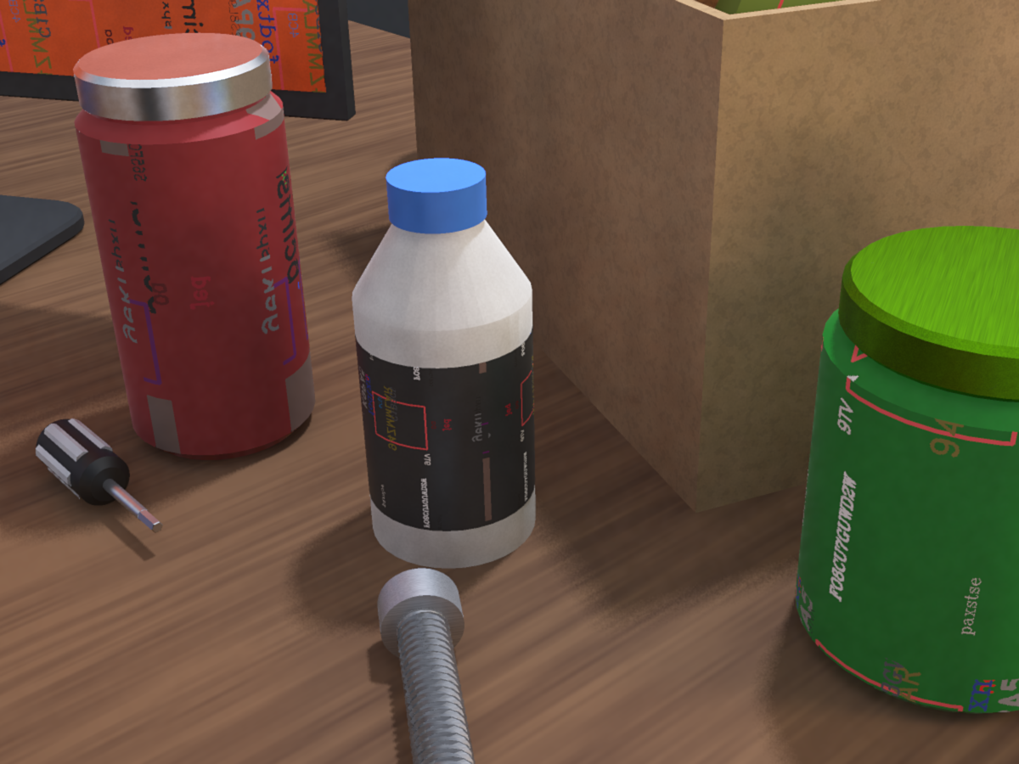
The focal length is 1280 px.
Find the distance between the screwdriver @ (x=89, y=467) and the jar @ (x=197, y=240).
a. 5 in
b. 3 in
b
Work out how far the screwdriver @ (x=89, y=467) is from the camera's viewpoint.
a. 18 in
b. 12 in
a
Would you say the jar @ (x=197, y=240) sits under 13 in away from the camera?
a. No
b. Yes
a
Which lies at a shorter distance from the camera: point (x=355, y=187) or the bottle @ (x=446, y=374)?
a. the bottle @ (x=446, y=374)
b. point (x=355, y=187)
a
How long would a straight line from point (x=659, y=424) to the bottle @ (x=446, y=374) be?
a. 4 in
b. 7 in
a
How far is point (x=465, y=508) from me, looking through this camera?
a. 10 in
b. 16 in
b
